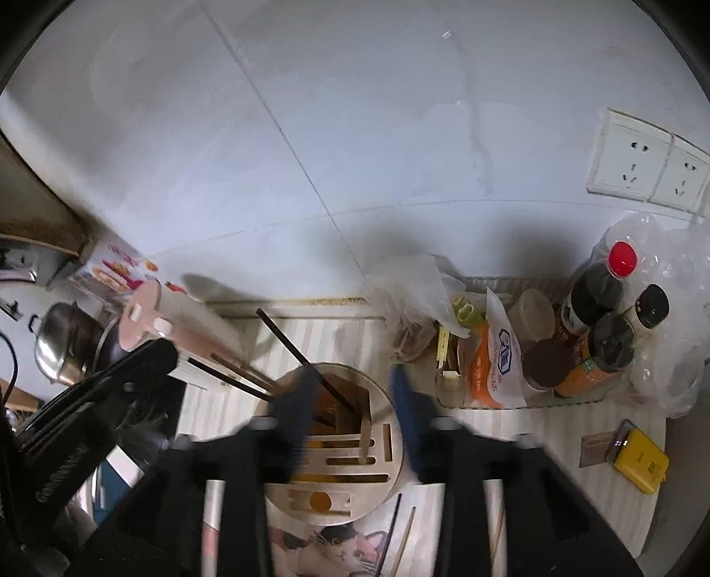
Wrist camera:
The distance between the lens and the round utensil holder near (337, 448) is 194 mm.
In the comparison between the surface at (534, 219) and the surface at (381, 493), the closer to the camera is the surface at (381, 493).
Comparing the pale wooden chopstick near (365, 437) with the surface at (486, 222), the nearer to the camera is the pale wooden chopstick near (365, 437).
